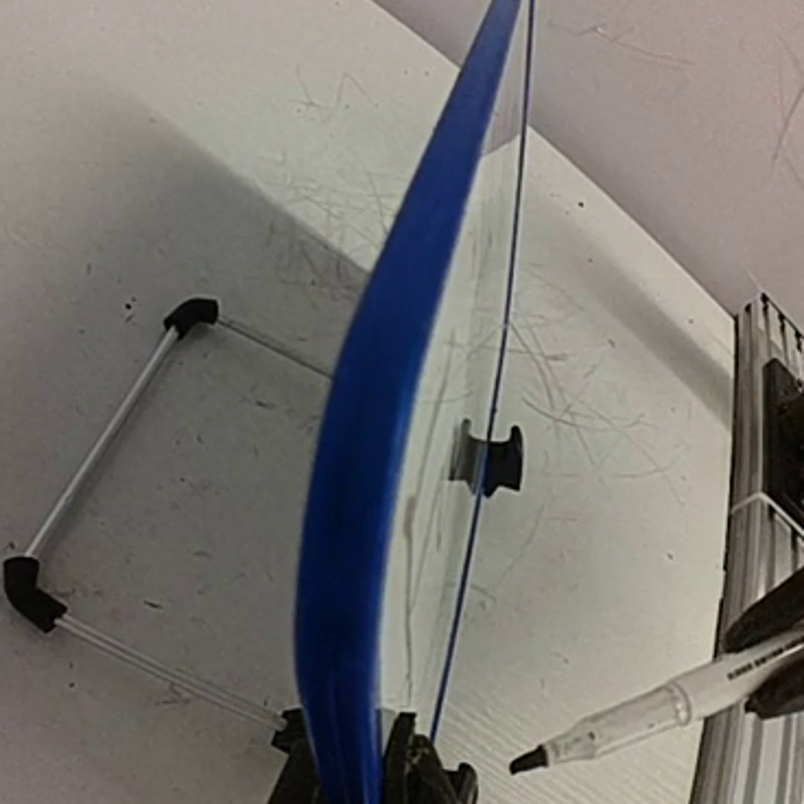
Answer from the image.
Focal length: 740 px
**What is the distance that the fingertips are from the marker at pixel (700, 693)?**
0.068 meters

